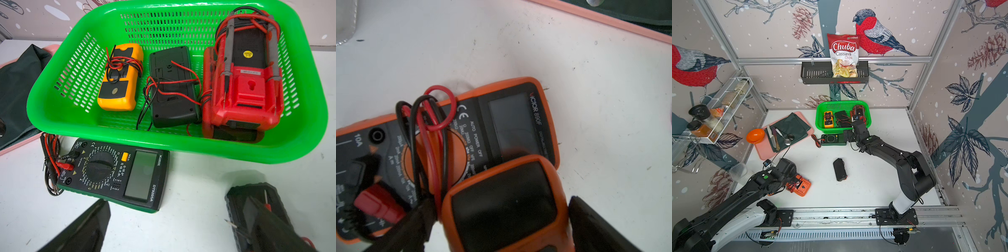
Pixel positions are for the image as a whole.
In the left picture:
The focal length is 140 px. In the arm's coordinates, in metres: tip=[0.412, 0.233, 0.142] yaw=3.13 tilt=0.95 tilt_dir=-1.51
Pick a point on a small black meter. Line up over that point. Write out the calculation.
Small black meter: at (234, 196)
Where the gripper would land: (184, 205)
Gap right in the picture ≈ 0.067 m
Gap up in the picture ≈ 0.010 m
Picture right, in the arm's axes = (cos(yaw), sin(yaw)) = (cos(3.13), sin(3.13)) = (-1.000, 0.012)
Picture up, in the arm's axes = (-sin(yaw), cos(yaw)) = (-0.012, -1.000)
Move = gap right × picture right + gap up × picture up = 0.067 × (-1.000, 0.012) + 0.010 × (-0.012, -1.000) = (-0.067, -0.009) m
Goal = tip + move = (0.412, 0.233) + (-0.067, -0.009) = (0.345, 0.224) m
Length of the move = √((-0.067)² + (-0.009)²) = 0.068 m
Lined up already (within 0.02 m)? 0.068 ≥ 0.02, so no
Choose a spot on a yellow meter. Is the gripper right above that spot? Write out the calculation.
Yellow meter: at (119, 76)
Where the gripper would land: (184, 205)
Gap right in the picture ≈ -0.117 m
Gap up in the picture ≈ 0.201 m
Picture right, in the arm's axes = (cos(yaw), sin(yaw)) = (cos(3.13), sin(3.13)) = (-1.000, 0.012)
Picture up, in the arm's axes = (-sin(yaw), cos(yaw)) = (-0.012, -1.000)
Move = gap right × picture right + gap up × picture up = -0.117 × (-1.000, 0.012) + 0.201 × (-0.012, -1.000) = (0.115, -0.202) m
Goal = tip + move = (0.412, 0.233) + (0.115, -0.202) = (0.527, 0.031) m
Length of the move = √(0.115² + (-0.202)²) = 0.232 m
Lined up (within 0.02 m)? 0.232 ≥ 0.02, so no
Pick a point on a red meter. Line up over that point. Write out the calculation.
Red meter: at (244, 86)
Where the gripper would land: (184, 205)
Gap right in the picture ≈ 0.078 m
Gap up in the picture ≈ 0.117 m
Picture right, in the arm's axes = (cos(yaw), sin(yaw)) = (cos(3.13), sin(3.13)) = (-1.000, 0.012)
Picture up, in the arm's axes = (-sin(yaw), cos(yaw)) = (-0.012, -1.000)
Move = gap right × picture right + gap up × picture up = 0.078 × (-1.000, 0.012) + 0.117 × (-0.012, -1.000) = (-0.079, -0.116) m
Goal = tip + move = (0.412, 0.233) + (-0.079, -0.116) = (0.333, 0.117) m
Length of the move = √((-0.079)² + (-0.116)²) = 0.140 m
Lined up already (within 0.02 m)? 0.140 ≥ 0.02, so no
